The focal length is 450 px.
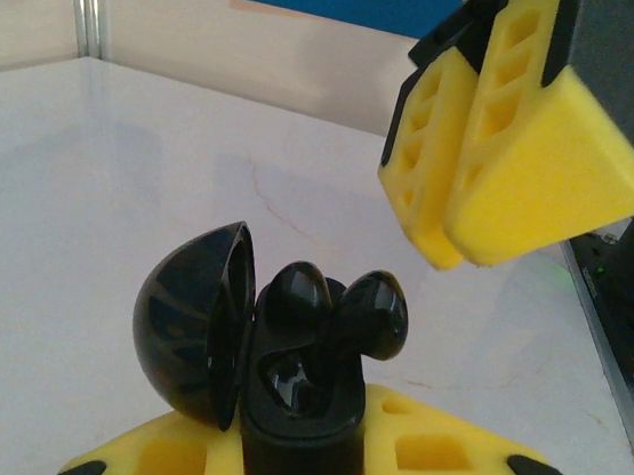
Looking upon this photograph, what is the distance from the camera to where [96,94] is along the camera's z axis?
571mm

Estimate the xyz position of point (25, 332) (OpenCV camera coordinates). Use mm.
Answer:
(-157, 51, 233)

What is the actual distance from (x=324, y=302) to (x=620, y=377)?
30.5 centimetres

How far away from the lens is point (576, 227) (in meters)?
0.093

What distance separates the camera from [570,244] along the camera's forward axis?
45.4 cm

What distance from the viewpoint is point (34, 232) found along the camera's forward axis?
307 millimetres

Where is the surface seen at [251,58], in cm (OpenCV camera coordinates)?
(-10.3, -28.0, 70.4)

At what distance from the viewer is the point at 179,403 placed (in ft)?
0.218

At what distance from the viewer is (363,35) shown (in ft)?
2.125

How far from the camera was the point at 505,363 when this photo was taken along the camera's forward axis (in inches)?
11.35

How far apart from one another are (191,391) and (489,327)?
0.955 ft

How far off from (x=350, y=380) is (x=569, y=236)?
5.6 centimetres

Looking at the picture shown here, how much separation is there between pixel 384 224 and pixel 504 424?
0.210 m

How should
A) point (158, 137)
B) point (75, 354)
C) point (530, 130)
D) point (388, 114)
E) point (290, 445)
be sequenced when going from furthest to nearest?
point (388, 114), point (158, 137), point (75, 354), point (530, 130), point (290, 445)

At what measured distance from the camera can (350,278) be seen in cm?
33.4

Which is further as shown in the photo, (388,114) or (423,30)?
(388,114)

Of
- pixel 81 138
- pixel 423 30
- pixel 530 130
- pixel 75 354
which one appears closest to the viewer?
pixel 530 130

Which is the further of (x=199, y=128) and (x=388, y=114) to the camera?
(x=388, y=114)

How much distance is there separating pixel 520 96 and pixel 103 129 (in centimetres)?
48.2

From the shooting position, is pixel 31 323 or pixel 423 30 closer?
pixel 31 323

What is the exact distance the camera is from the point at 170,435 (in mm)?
69

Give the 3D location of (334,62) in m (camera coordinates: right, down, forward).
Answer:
(0.025, -0.262, 0.674)

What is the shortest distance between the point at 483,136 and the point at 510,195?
0.017 metres
